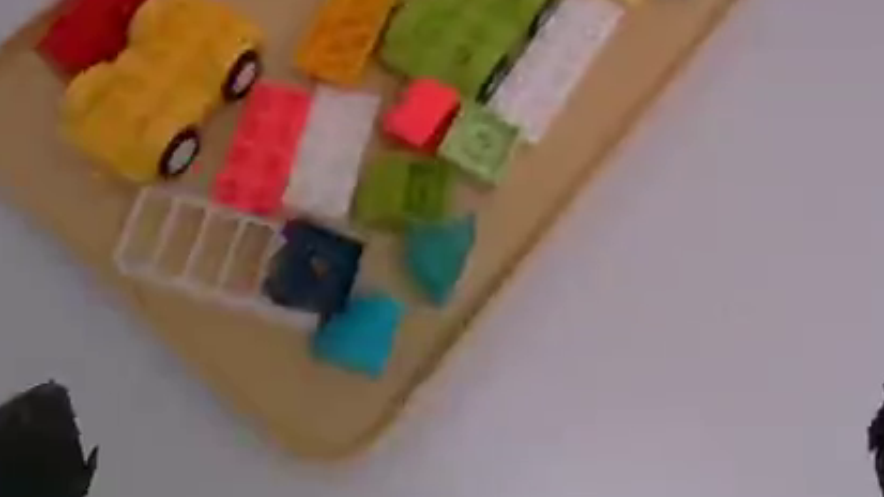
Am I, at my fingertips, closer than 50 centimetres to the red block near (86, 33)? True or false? True
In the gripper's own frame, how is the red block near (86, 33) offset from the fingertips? 18.7 centimetres left, 6.2 centimetres down and 30.5 centimetres forward
